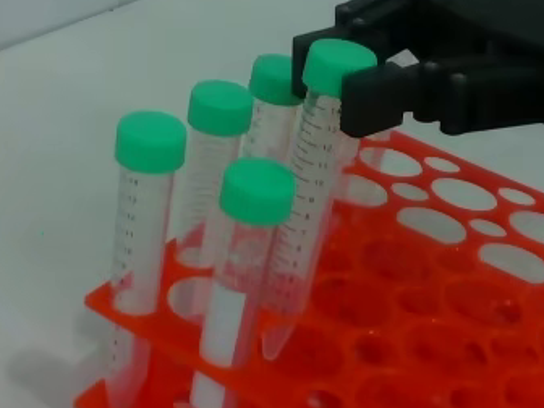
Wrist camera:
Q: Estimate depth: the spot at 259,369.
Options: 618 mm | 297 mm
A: 297 mm
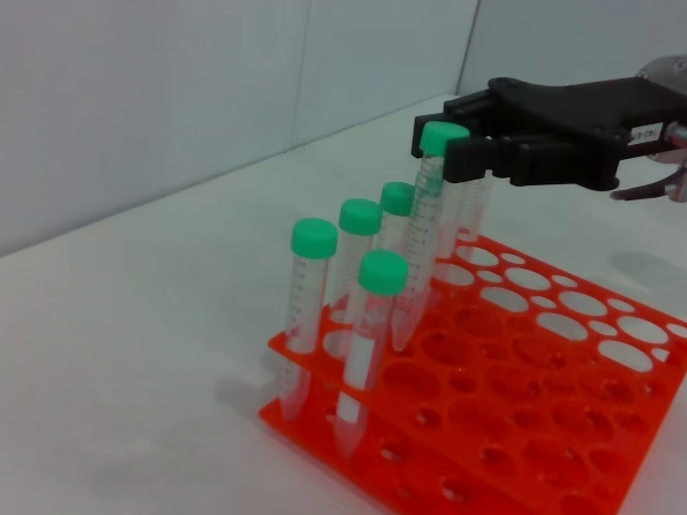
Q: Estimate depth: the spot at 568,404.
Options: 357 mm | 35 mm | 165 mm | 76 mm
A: 357 mm
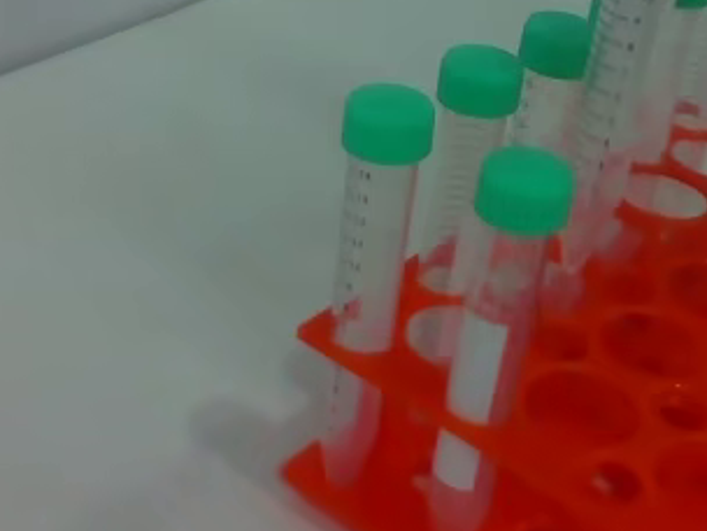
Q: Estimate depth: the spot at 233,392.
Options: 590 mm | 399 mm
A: 399 mm
